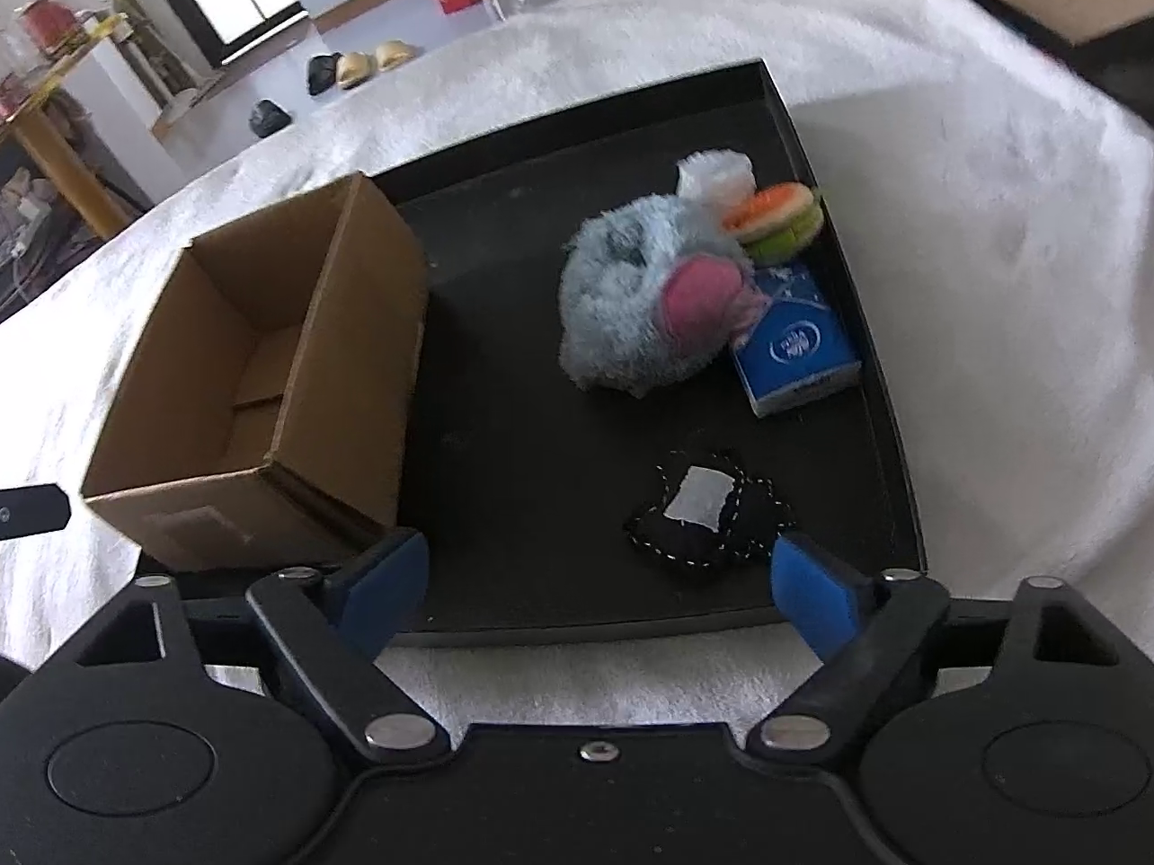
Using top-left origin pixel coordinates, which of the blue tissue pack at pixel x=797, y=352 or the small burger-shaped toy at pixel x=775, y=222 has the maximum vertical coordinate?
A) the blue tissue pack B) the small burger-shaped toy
A)
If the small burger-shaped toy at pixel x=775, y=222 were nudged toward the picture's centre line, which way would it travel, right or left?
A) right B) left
B)
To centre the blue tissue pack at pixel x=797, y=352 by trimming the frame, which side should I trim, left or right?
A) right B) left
B)
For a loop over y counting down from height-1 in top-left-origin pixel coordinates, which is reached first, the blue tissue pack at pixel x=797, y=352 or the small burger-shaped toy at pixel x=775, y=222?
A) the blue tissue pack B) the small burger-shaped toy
A)
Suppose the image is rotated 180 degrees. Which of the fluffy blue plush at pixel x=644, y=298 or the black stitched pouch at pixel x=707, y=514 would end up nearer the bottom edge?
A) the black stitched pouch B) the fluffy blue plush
B)
